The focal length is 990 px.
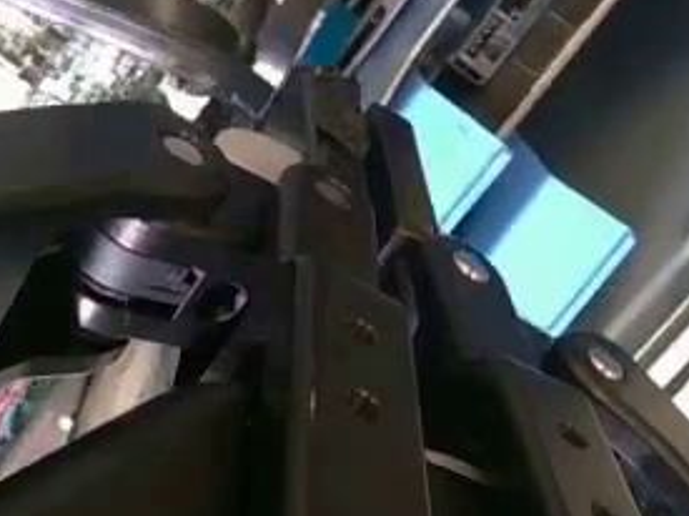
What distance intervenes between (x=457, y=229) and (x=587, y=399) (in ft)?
0.328

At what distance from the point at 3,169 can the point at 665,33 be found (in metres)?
0.208

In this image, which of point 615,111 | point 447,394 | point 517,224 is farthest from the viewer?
point 615,111

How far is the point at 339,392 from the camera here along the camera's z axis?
8.3 cm

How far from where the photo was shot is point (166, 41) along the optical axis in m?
0.158

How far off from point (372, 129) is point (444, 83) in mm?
35

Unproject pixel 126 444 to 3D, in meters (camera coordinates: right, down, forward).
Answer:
(-0.017, 0.014, 0.078)

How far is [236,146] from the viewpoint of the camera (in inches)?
5.00

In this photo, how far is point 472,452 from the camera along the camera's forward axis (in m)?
0.097

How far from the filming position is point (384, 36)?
21.1cm

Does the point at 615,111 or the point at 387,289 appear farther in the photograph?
the point at 615,111

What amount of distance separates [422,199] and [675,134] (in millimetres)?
115

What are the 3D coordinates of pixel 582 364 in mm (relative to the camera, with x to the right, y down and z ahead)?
(27, 12, 115)

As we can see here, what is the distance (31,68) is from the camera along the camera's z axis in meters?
0.298

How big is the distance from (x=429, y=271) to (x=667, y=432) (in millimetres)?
32

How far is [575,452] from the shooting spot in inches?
3.55

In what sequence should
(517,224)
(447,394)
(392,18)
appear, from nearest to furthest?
(447,394) < (517,224) < (392,18)

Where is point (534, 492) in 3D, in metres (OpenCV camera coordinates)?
(0.016, 0.019, 0.085)

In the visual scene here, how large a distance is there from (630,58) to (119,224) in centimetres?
19.7

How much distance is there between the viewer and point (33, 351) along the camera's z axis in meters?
0.100

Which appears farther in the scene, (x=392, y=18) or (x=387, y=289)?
(x=392, y=18)

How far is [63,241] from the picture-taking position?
100 mm
